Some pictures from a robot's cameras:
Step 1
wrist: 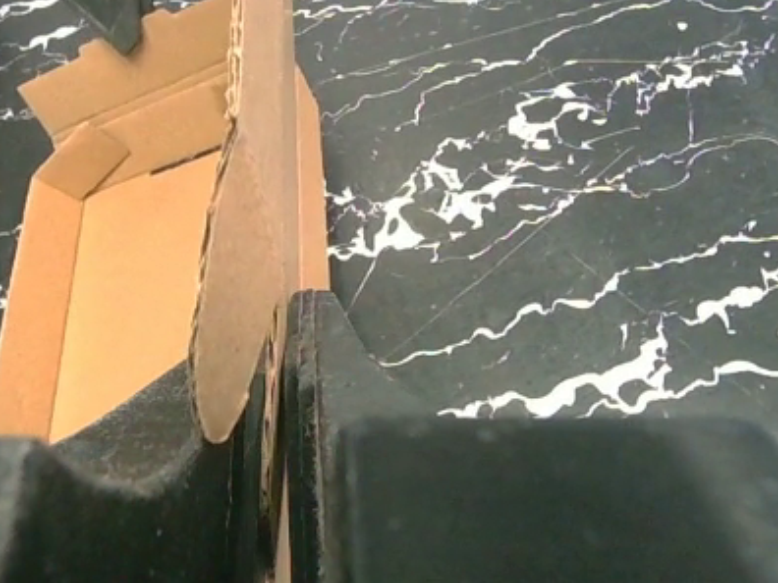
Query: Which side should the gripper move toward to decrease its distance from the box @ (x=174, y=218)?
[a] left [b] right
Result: [a] left
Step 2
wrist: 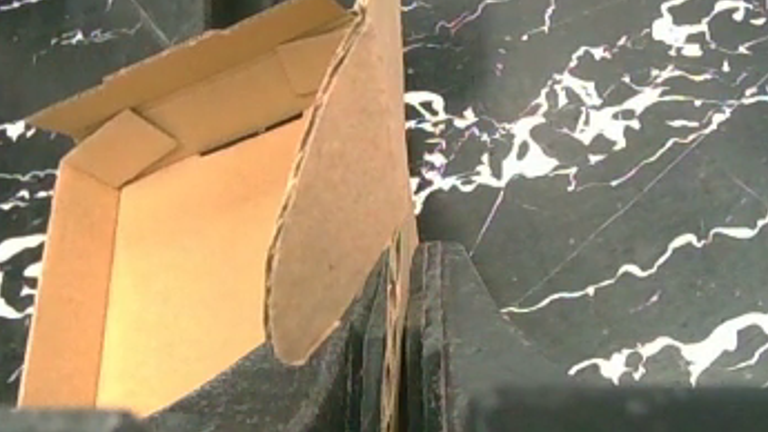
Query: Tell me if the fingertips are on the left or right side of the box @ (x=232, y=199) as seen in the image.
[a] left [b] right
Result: [b] right
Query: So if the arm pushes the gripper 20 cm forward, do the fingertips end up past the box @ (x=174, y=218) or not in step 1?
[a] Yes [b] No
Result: [a] Yes
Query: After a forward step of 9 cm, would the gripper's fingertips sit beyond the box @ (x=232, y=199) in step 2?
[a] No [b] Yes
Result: [a] No
